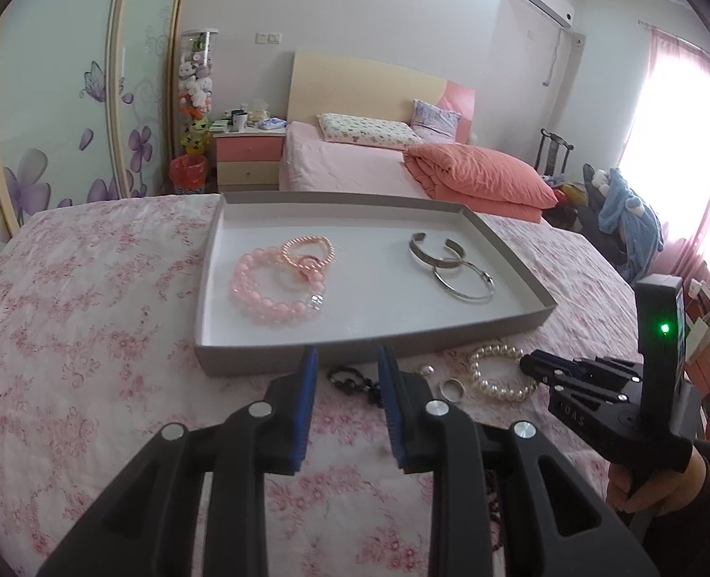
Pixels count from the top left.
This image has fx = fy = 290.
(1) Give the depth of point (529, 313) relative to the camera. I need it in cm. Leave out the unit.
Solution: 23.3
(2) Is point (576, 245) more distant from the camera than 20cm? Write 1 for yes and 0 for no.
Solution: 1
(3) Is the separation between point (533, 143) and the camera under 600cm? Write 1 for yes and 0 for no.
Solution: 1
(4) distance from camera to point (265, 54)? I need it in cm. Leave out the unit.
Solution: 146.5
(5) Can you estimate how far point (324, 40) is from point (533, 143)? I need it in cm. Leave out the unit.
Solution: 231.3
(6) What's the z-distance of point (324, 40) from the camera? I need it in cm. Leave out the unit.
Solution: 149.4
